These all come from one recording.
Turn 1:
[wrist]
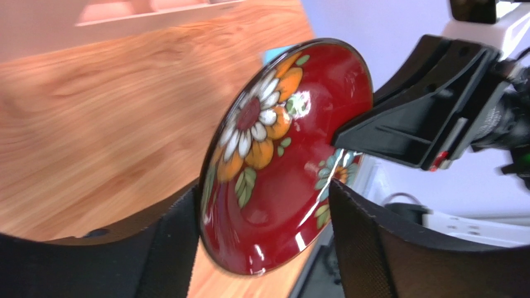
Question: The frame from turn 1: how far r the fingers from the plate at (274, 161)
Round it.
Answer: 2 centimeters

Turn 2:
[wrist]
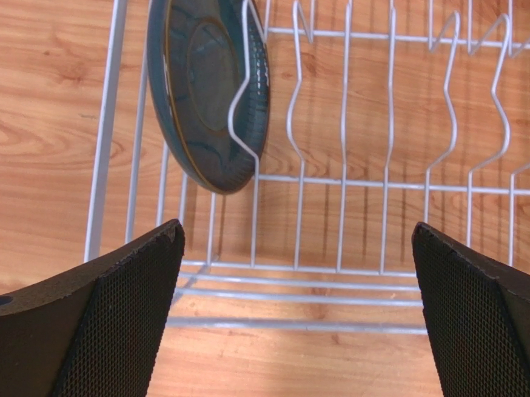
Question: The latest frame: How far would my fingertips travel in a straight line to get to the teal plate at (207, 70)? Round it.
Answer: 12 centimeters

